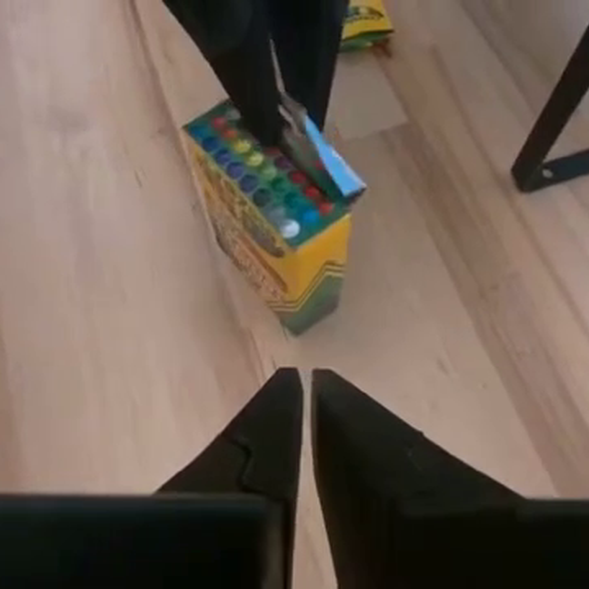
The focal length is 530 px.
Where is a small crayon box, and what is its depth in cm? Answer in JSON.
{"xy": [278, 221], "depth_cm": 18.6}
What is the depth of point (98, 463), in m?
0.256
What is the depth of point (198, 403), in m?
0.263
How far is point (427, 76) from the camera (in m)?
0.330
